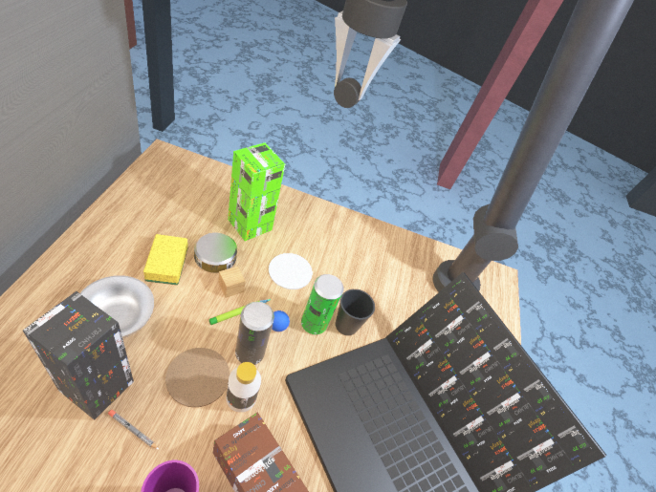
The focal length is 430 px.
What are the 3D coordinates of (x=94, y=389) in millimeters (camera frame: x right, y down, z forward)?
(-326, 200, 601)

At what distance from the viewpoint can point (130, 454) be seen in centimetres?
63.7

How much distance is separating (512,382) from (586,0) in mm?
546

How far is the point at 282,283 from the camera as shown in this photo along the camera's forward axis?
2.927ft

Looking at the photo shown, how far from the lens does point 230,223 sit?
967mm

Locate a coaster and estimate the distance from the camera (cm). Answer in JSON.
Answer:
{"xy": [290, 271], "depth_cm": 91.6}

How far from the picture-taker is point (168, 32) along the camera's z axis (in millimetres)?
1952

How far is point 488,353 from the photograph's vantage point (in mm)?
723

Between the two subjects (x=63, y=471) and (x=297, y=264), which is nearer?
(x=63, y=471)

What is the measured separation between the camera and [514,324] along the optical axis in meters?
0.97

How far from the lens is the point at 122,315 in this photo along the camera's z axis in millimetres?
768

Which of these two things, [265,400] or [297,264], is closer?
[265,400]

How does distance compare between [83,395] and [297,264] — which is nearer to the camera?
[83,395]

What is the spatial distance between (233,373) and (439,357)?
1.186 feet

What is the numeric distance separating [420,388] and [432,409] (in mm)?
41

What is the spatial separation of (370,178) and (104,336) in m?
1.97

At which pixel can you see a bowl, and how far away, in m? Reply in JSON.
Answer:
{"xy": [122, 301], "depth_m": 0.785}

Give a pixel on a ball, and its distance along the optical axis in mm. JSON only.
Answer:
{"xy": [280, 321], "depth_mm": 796}

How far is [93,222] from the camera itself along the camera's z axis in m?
0.89

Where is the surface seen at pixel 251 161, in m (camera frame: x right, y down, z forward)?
(-0.146, -0.159, 0.822)

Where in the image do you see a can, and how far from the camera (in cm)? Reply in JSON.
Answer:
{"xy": [321, 304], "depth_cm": 75.3}
